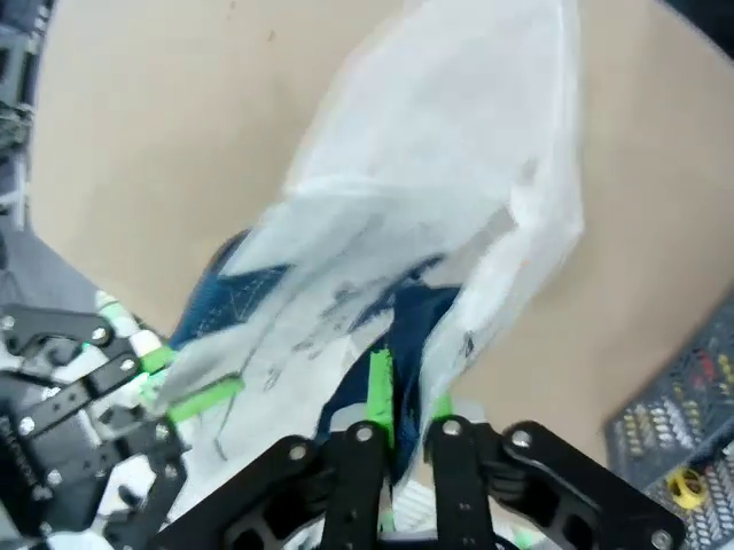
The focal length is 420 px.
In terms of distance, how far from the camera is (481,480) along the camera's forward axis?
0.286 ft

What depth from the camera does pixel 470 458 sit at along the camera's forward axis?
0.095m

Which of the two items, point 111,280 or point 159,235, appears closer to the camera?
point 159,235

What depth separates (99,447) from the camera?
13.7cm

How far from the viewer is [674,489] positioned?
0.367 meters

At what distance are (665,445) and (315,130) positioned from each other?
1.404ft

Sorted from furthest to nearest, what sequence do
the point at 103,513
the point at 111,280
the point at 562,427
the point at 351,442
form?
the point at 111,280
the point at 562,427
the point at 103,513
the point at 351,442

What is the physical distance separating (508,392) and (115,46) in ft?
1.957

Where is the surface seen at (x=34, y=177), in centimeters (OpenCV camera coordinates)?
(-52.0, -16.8, 48.7)

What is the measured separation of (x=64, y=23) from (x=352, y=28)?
41.5 centimetres

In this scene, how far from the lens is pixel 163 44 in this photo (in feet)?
1.156

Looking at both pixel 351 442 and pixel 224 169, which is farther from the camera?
pixel 224 169

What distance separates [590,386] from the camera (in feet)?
1.279

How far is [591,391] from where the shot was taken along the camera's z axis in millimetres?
392

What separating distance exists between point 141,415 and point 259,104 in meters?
0.304

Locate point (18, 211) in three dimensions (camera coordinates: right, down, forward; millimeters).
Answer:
(-2136, -446, 1880)

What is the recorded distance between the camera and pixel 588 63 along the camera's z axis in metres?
0.271

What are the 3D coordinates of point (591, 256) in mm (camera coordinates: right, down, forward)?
(201, -25, 337)

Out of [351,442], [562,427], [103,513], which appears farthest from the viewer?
[562,427]

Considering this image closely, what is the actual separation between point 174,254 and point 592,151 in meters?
0.454

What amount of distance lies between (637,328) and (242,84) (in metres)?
0.451

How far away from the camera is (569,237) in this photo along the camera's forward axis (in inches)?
13.24

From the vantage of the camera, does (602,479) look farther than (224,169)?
No
